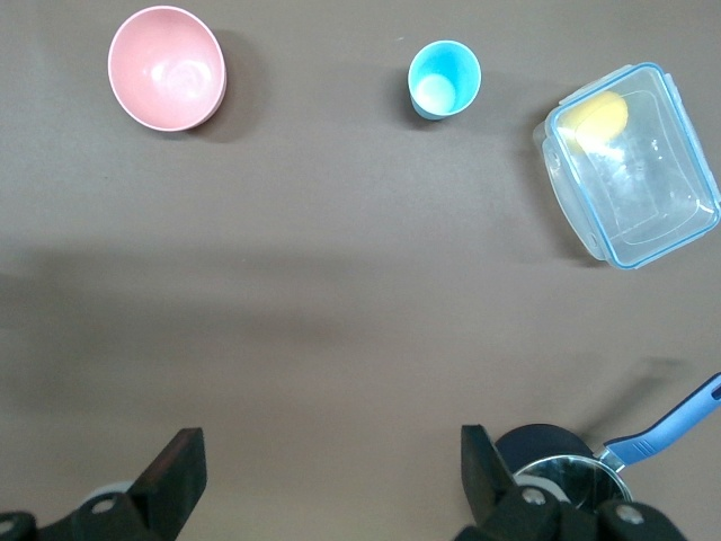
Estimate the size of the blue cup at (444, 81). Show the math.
Real size ≈ 8.8 cm
Edge pixels: (432, 42), (455, 113)
Apparent size = √((455 − 432)² + (113 − 42)²) = 75 px
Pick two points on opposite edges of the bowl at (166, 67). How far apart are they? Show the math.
Real size ≈ 13.3 cm
Edge pixels: (115, 95), (218, 43)
Apparent size = √((218 − 115)² + (95 − 43)²) = 115 px
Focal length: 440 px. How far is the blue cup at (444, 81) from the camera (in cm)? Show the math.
Depth = focal length × real size / apparent size = 440 × 8.8 / 75 = 51.6 cm
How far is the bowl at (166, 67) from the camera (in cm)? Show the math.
Depth = focal length × real size / apparent size = 440 × 13.3 / 115 = 50.9 cm
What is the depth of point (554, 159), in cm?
49.6
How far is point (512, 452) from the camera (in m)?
0.562
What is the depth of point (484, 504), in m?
0.118
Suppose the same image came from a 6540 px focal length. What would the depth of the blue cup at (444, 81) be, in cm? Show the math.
Depth = focal length × real size / apparent size = 6540 × 8.8 / 75 = 767.4 cm
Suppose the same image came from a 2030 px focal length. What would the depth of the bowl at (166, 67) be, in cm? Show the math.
Depth = focal length × real size / apparent size = 2030 × 13.3 / 115 = 234.8 cm
